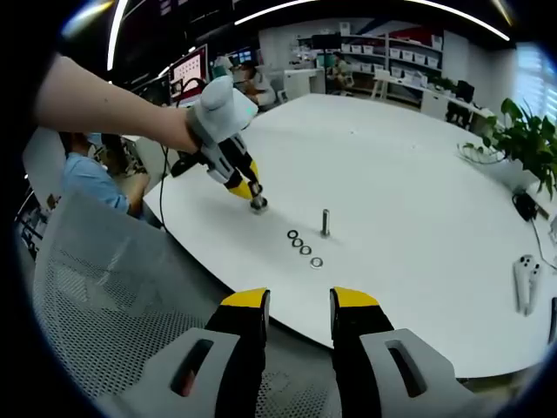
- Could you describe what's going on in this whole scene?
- A large white table stands in a busy office-like room, with a few small metal rings and an upright metal bolt on it. Someone's arm reaches in from the left with a hand-held gripper touching a small metal piece, while another gripper with yellow-tipped fingers is open at the bottom. People, shelves and a leafy green plant can be seen around the table.
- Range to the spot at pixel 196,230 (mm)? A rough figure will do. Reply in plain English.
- The range from the camera to the spot at pixel 196,230 is 349 millimetres.
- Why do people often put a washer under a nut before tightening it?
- A washer spreads the clamping load and helps protect the surface underneath.
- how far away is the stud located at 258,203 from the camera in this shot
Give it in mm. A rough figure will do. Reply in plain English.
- In camera coordinates, the stud located at 258,203 has a depth of 350 millimetres.
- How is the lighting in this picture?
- Bright, with overhead strip lights
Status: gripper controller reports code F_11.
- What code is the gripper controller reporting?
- F_11
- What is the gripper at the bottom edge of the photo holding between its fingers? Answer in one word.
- Nothing
